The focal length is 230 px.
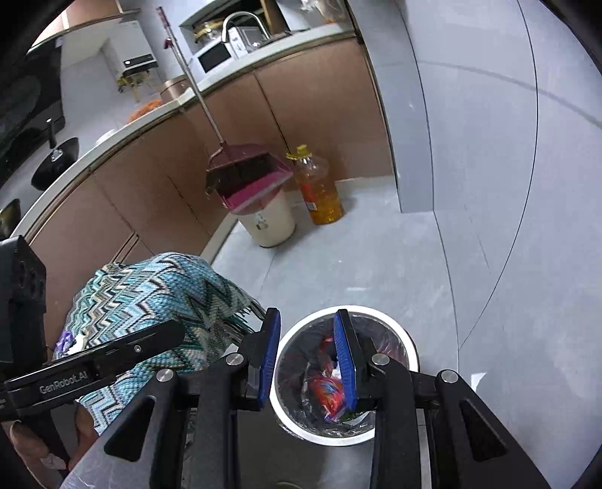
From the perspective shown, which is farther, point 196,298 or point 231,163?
point 231,163

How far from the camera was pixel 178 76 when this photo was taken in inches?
39.14

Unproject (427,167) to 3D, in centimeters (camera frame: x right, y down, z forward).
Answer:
(44.3, -32.3, 71.9)

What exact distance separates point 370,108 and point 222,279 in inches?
33.18

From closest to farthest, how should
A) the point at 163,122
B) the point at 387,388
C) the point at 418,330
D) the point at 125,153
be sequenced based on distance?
the point at 387,388 < the point at 418,330 < the point at 125,153 < the point at 163,122

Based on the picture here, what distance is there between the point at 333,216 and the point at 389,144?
16.04 inches

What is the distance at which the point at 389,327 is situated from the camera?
1.174 feet

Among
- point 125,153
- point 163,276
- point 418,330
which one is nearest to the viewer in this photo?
point 163,276

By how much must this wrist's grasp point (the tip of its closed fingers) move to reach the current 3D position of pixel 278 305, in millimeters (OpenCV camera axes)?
(-97, 136, 673)

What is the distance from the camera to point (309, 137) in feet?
3.04

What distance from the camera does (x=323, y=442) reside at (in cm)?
25.3

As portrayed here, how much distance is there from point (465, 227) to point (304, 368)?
463 mm

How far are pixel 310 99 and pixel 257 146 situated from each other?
0.982ft

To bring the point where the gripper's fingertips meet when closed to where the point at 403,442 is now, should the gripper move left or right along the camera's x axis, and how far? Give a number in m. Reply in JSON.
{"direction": "right", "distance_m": 0.025}

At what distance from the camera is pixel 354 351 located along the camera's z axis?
0.09 meters

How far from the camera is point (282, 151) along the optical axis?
39.70 inches

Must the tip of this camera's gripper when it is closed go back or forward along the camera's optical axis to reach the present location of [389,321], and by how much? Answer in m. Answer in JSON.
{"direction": "forward", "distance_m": 0.228}

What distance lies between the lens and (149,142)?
75.2cm

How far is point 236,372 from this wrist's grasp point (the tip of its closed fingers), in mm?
63

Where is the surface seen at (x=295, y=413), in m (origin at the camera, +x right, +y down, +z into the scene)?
(-0.017, 0.259, 0.322)

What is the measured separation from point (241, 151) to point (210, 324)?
70.7 centimetres

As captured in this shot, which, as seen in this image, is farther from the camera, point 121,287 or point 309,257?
point 309,257

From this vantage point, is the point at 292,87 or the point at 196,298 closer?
the point at 196,298

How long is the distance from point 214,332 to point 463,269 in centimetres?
55.7

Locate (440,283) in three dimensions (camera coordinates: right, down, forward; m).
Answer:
(0.419, 0.084, 0.640)

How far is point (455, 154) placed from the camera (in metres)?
0.42

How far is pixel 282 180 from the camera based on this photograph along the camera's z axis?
32.85 inches
